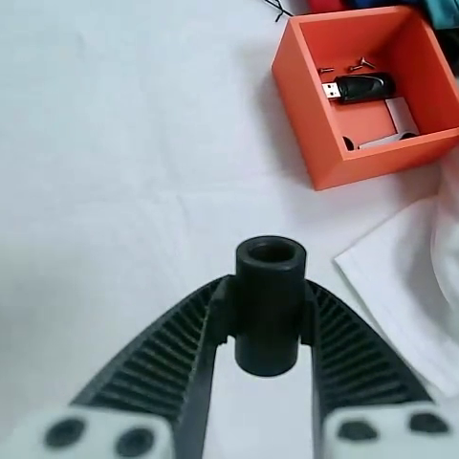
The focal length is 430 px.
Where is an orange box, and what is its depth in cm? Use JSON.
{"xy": [368, 158], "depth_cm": 25.8}
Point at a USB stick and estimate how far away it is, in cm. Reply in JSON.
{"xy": [360, 88], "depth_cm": 30.9}
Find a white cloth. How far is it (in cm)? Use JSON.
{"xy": [436, 287], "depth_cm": 29.1}
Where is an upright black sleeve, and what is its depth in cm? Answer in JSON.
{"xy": [269, 329], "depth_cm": 13.1}
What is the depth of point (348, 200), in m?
0.30
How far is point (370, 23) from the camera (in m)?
0.29
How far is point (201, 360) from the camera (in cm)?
10.0
